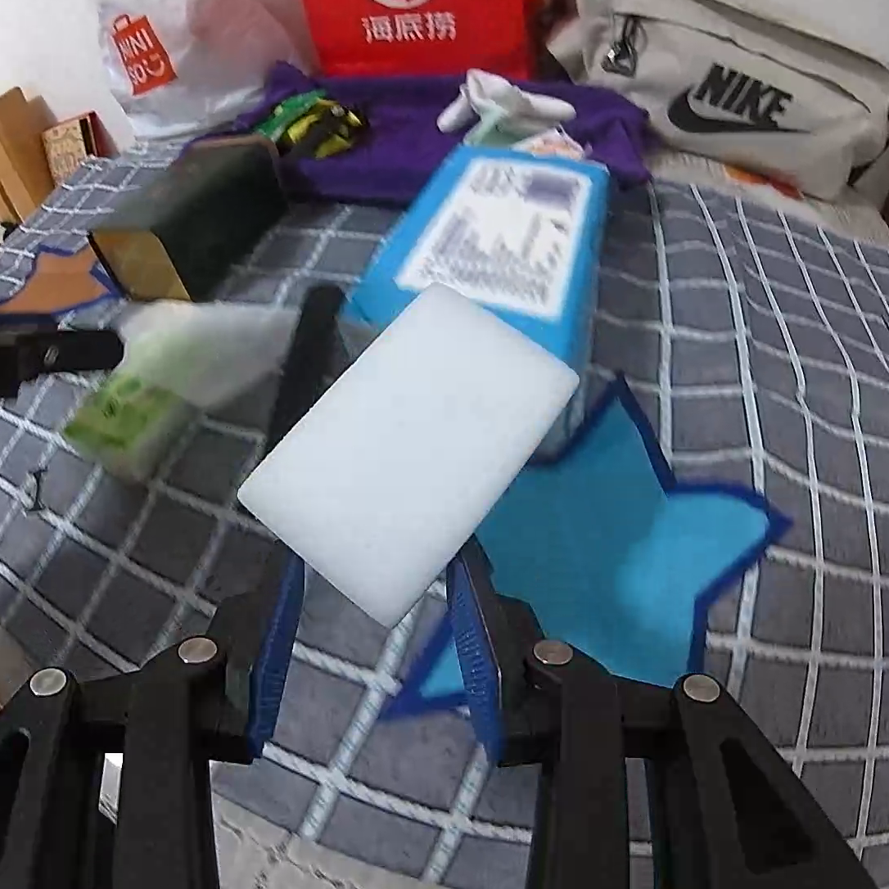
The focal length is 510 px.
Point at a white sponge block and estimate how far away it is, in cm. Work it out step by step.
Position in the image: (394, 467)
Endpoints: (336, 381), (489, 508)
Size in pixels = sqrt((489 - 336)^2 + (508 - 381)^2) = 199 px
Physical size: about 4.7 cm
Distance from the camera = focal length * physical size / size in pixels = 510 * 4.7 / 199 = 12.0 cm
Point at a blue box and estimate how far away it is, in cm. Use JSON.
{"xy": [498, 227], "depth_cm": 20.2}
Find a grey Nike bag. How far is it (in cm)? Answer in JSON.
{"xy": [735, 83], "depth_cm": 26.8}
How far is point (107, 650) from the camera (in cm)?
17.6
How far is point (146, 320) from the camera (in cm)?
29.7
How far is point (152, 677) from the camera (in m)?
0.064
